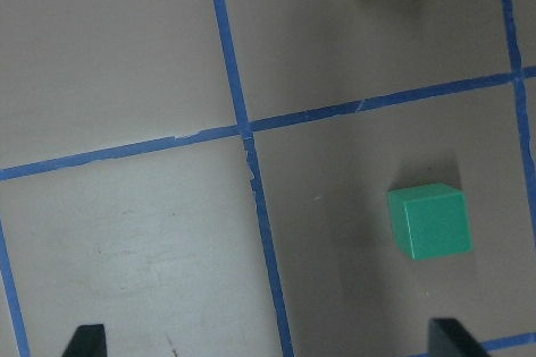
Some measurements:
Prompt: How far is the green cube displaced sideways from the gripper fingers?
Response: right 15.2 centimetres

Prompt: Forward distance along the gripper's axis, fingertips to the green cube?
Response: approximately 26.2 centimetres

